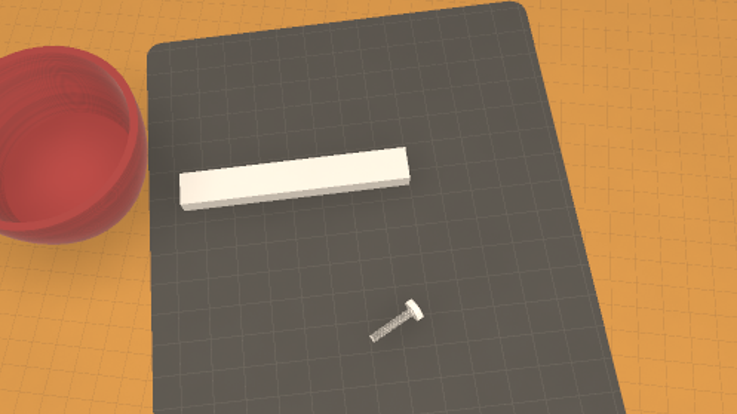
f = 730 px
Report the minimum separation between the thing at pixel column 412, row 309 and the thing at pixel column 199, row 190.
0.072 m.
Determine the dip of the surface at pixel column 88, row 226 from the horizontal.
80 deg.
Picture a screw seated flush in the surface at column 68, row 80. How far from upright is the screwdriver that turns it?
79 deg.
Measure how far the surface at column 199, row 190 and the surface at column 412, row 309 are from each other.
0.143 m.
